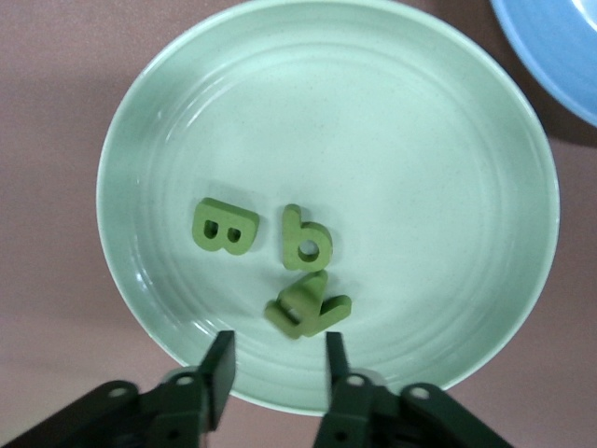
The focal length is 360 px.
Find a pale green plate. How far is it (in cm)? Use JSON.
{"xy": [167, 111], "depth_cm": 15.4}
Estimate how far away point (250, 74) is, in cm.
15.1
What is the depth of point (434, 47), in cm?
12.6
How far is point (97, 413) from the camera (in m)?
0.10
